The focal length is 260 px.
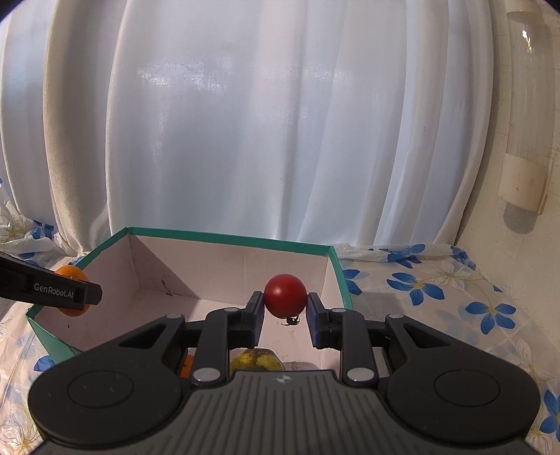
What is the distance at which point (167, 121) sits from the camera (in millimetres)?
339

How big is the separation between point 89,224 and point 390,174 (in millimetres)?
560

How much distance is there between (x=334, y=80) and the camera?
34.7cm

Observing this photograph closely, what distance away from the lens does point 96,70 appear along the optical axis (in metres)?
0.272

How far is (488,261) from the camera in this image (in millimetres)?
435

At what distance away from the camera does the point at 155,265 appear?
342 millimetres

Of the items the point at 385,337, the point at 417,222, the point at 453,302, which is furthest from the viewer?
the point at 417,222

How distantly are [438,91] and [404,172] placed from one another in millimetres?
166

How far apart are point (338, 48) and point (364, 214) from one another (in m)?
0.296

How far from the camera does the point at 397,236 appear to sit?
0.496 metres

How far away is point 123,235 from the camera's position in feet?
1.014

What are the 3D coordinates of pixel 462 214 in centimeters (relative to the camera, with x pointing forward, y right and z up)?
(48.5, 40.0, 5.0)

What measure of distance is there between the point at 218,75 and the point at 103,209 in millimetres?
304

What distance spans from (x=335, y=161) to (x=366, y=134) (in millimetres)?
71

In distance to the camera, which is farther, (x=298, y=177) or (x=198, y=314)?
(x=298, y=177)

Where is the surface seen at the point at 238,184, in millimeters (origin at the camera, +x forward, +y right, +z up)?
(414, -74, 84)

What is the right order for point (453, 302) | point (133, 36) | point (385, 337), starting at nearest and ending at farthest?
point (385, 337)
point (133, 36)
point (453, 302)

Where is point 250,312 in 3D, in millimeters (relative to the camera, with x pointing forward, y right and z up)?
(102, -14, -31)

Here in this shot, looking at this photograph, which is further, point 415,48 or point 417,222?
point 417,222

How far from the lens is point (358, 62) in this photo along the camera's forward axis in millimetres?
330

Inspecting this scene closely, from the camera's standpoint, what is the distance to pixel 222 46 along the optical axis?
301 mm

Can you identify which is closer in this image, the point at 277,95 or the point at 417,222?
the point at 277,95

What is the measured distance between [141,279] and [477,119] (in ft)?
2.252
